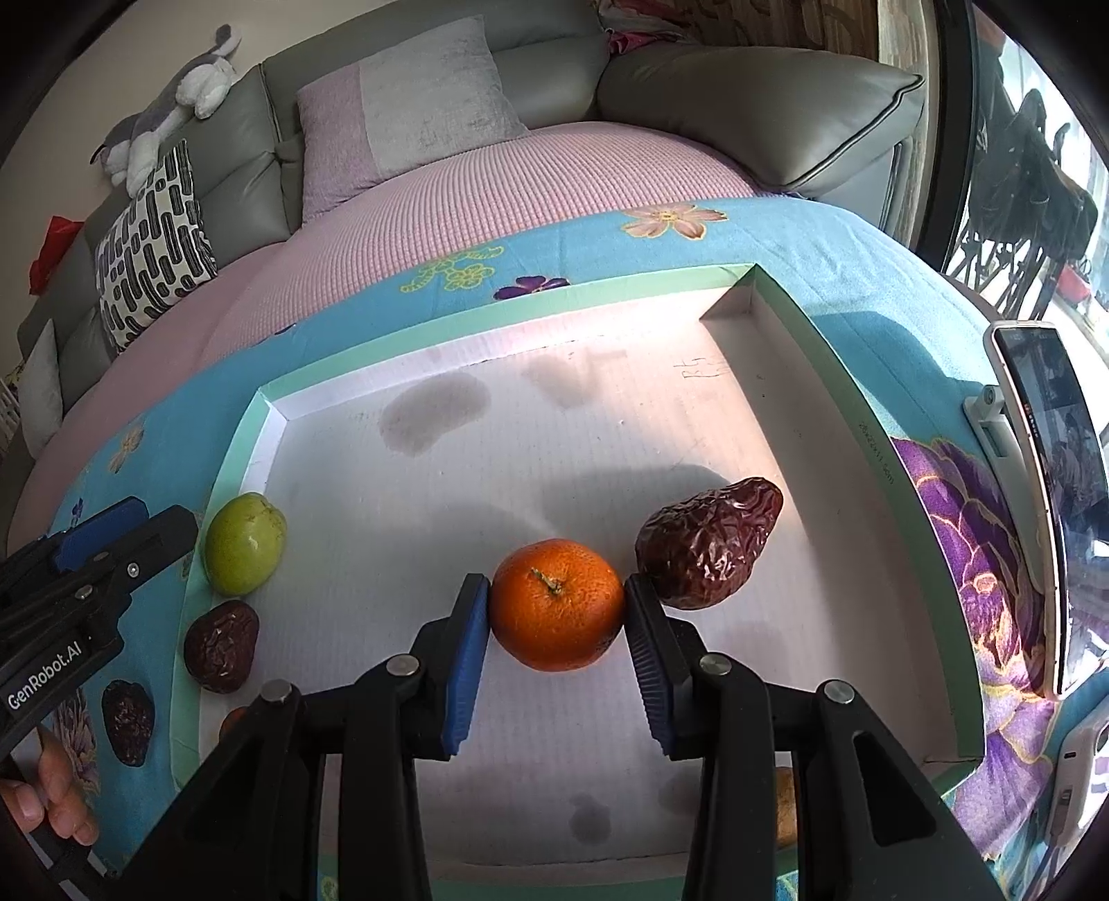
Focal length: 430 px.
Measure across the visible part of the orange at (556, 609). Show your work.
Physical size ~ 3.7 cm
Edge pixels: (556, 539), (556, 671)
Size in the image = 671 - 539 = 132 px
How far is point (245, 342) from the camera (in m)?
0.35
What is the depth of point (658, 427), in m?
0.17
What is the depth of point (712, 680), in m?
0.07
